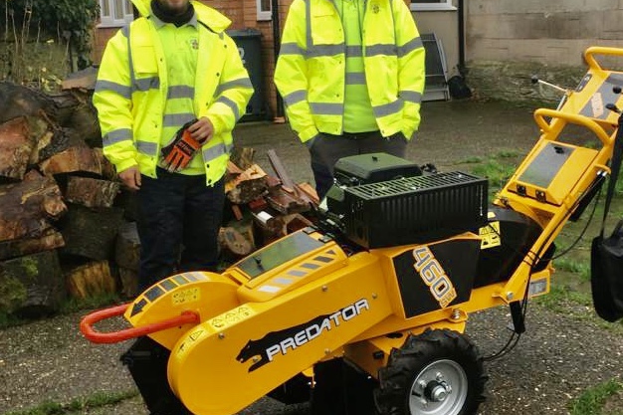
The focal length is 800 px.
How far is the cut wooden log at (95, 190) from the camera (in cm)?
496.9
